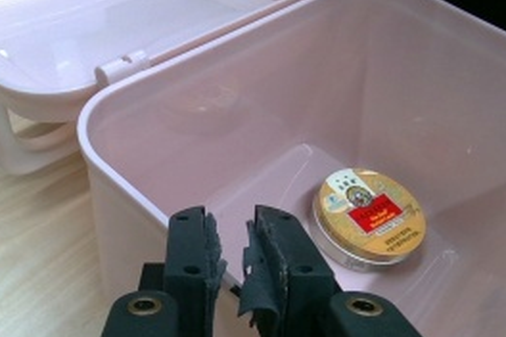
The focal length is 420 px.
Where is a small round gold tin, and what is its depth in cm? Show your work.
Pixel: (368, 226)
Endpoints: (325, 180), (403, 258)
Apparent span = sqrt((403 - 325)^2 + (258 - 180)^2) = 110 px
True span: about 6.9 cm
Depth = focal length * true span / apparent span = 420 * 6.9 / 110 = 26.3 cm
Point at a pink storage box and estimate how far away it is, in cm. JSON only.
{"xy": [319, 83], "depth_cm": 27.5}
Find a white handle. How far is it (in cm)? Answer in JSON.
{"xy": [22, 154], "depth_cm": 25.1}
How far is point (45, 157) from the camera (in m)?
0.27
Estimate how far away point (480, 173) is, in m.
0.25
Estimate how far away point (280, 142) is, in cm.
30.0
